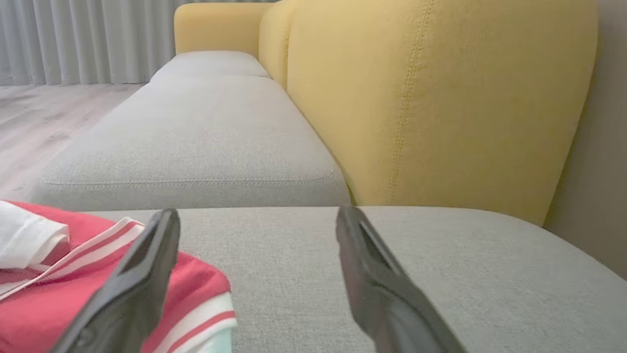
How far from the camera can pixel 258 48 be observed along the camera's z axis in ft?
8.594

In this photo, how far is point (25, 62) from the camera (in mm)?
3221

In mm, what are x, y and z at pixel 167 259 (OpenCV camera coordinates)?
(-35, 20, 90)

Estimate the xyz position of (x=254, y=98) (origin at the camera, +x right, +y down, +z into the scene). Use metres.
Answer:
(-0.171, -0.224, 1.114)

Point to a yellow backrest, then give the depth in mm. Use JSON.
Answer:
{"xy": [442, 78], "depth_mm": 578}

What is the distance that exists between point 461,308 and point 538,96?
16.43 inches

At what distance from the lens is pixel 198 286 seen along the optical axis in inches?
7.30

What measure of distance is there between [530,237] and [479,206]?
20.8 cm

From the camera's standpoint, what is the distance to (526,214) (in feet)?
2.275

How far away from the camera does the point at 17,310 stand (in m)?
0.182

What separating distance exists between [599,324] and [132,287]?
14.28 inches

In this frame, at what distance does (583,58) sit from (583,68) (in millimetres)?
13

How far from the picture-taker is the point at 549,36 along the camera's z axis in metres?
0.581

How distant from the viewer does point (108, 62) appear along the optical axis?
3388 mm

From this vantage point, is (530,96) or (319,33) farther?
(319,33)

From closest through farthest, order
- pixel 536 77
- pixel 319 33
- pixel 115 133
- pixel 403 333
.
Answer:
pixel 403 333, pixel 536 77, pixel 115 133, pixel 319 33

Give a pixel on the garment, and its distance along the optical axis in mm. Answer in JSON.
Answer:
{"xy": [14, 299], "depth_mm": 189}

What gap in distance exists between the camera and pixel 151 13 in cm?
332.1

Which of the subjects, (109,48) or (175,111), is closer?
(175,111)
